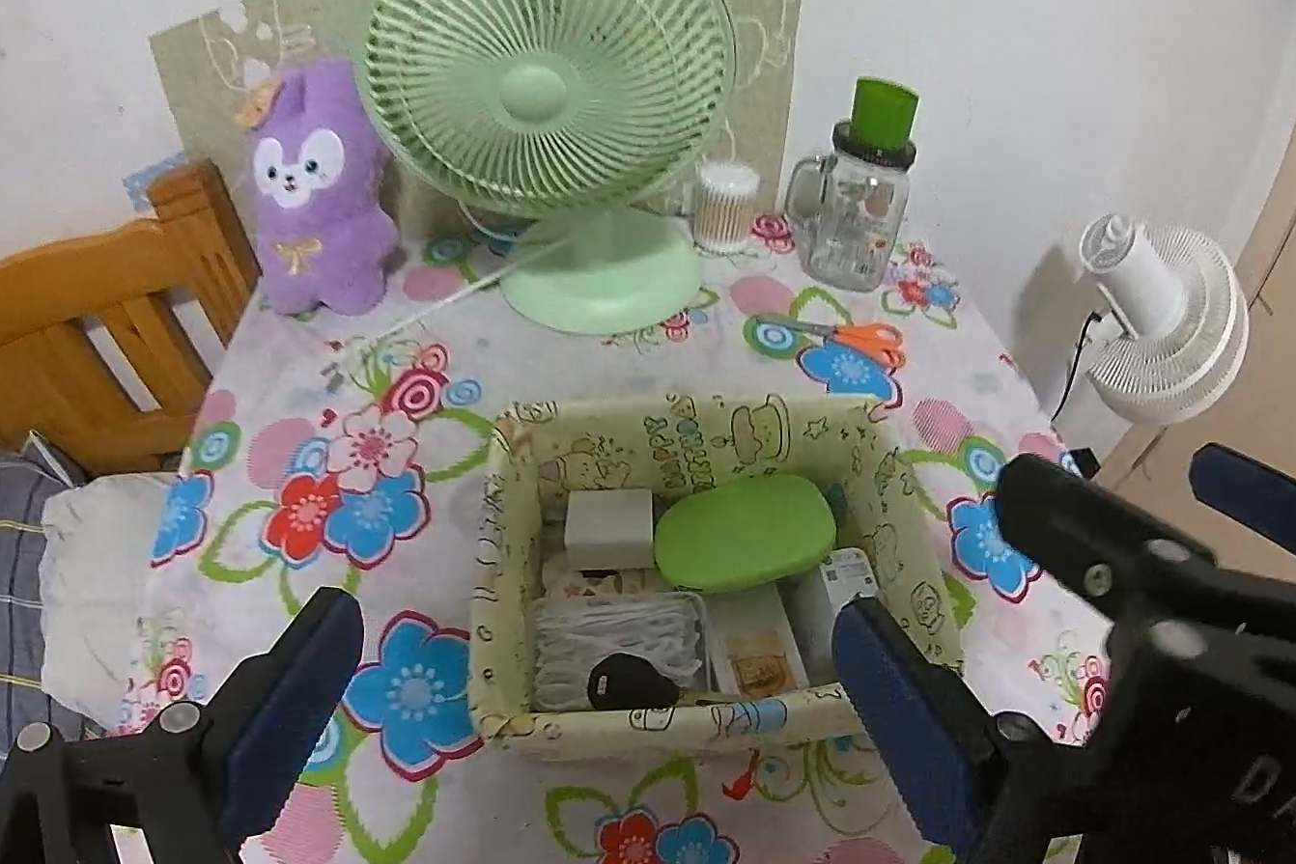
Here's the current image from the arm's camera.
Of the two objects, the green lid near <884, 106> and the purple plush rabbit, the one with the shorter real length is the green lid.
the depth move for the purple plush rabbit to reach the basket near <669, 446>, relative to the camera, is closer
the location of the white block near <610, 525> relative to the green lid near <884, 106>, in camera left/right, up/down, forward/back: 8.4 inches to the left, 11.6 inches down and 2.4 inches back
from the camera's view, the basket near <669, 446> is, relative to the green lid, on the left.
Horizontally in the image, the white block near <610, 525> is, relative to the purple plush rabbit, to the right.
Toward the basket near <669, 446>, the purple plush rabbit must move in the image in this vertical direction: down.
